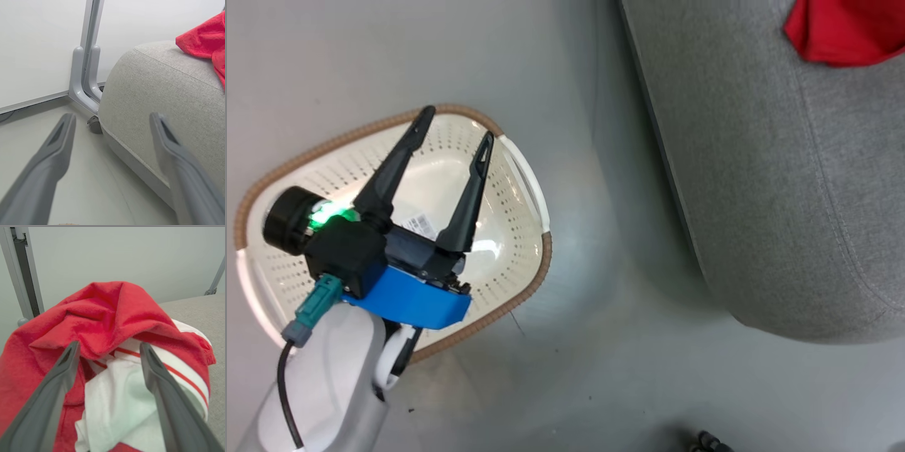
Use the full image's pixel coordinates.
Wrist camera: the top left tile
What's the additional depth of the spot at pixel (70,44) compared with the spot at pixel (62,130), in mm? 521 millimeters farther.
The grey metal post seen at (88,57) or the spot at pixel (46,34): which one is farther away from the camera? My answer is the grey metal post seen at (88,57).
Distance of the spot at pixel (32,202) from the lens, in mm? Around 62 millimeters.
